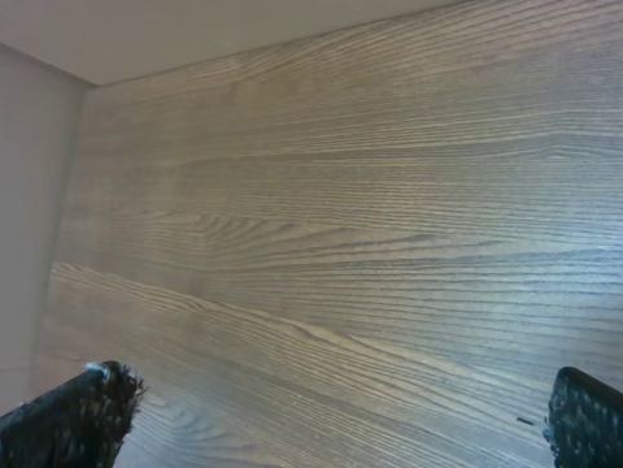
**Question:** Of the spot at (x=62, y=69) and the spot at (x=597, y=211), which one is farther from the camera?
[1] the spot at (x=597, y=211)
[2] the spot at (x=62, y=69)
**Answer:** [2]

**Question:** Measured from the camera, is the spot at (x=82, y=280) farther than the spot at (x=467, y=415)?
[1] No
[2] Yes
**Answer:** [2]

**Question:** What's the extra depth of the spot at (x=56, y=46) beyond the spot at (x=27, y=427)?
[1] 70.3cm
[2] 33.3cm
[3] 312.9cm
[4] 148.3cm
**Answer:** [1]

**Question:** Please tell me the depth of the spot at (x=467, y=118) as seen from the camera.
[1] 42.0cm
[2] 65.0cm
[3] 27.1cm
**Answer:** [1]

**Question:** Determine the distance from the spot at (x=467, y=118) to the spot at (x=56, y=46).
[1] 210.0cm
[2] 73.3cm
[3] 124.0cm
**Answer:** [2]

